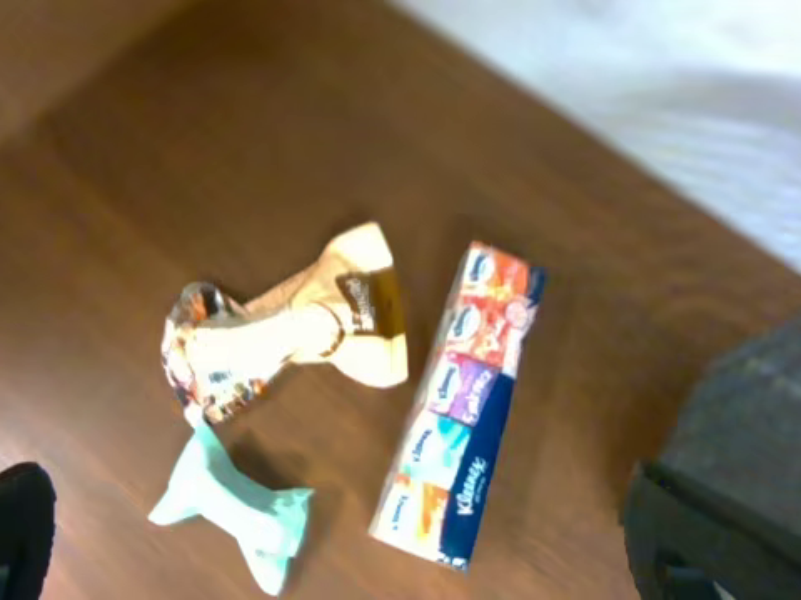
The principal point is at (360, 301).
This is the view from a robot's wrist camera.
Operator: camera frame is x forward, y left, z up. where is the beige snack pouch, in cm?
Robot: (47.6, 2.9, -1.4)
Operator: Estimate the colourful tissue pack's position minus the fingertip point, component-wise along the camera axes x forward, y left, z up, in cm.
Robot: (31.9, -5.8, -11.8)
